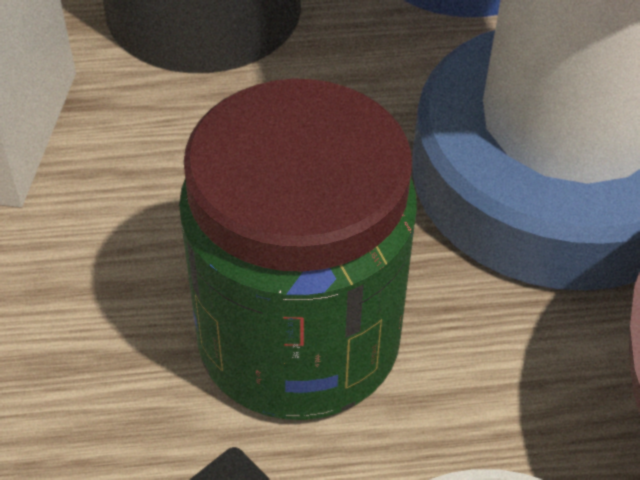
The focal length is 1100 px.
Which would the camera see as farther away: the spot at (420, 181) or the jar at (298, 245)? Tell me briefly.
the spot at (420, 181)
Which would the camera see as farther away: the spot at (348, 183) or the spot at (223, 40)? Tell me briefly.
the spot at (223, 40)
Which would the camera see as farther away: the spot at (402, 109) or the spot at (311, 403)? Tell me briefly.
the spot at (402, 109)
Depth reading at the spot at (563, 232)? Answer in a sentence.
I'd estimate 15 in.
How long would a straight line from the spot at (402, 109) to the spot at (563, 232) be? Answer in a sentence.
That's roughly 4 in.
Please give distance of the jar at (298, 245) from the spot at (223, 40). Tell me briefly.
7 in or so.
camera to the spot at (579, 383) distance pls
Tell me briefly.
Estimated at 15 in.
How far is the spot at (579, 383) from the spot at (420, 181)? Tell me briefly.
Around 4 in, point to point.
